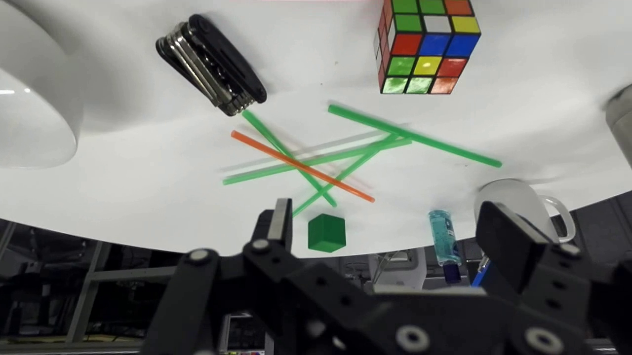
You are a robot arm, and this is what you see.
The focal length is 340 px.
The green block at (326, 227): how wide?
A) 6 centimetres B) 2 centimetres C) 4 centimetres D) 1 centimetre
A)
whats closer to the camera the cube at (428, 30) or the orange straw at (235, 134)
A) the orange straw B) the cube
B)
